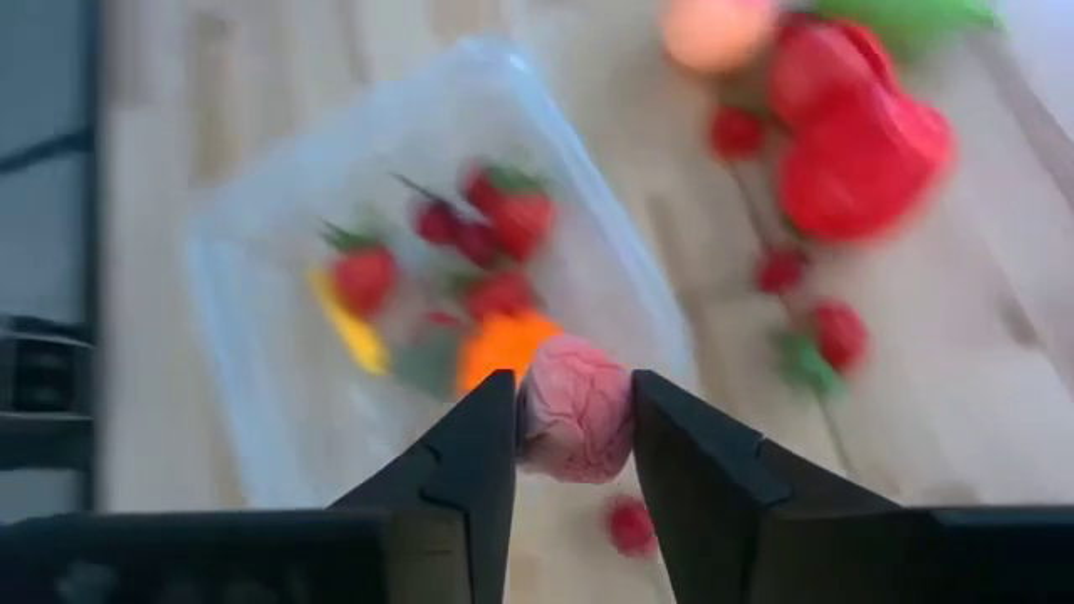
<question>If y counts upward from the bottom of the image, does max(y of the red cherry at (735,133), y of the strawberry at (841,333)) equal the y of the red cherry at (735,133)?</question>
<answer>yes</answer>
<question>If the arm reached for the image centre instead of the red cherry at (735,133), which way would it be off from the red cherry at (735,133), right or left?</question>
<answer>left</answer>
